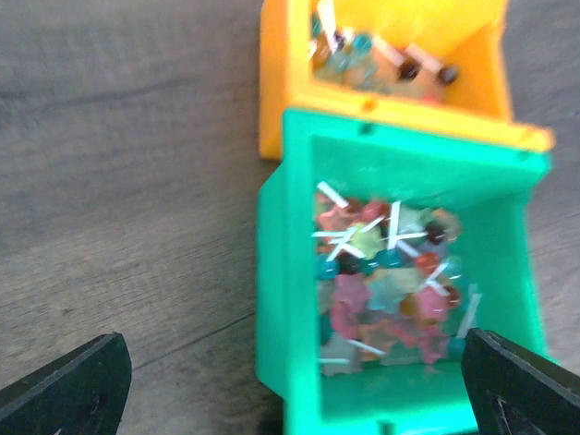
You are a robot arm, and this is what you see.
> distance camera the spot at pixel <133, 48>
In mm, please. Format: JSON
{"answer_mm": 203}
> distance camera the spot at pixel <427, 311>
In mm, please. Format: JSON
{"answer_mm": 212}
> distance camera the spot at pixel <62, 221>
In mm, please. Format: JSON
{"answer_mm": 172}
> distance camera the spot at pixel <42, 244>
In mm, please. Format: JSON
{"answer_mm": 167}
> distance camera the spot at pixel <529, 98>
In mm, please. Format: JSON
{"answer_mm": 311}
> distance camera the spot at pixel <448, 424>
In mm, please. Format: JSON
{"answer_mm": 128}
> depth from camera for the spot at pixel <161, 183>
In mm, please. Format: JSON
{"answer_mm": 192}
> What is the true 3D distance from the spot at pixel <62, 221> to the spot at pixel <427, 311>, in mm? Format: JSON
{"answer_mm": 201}
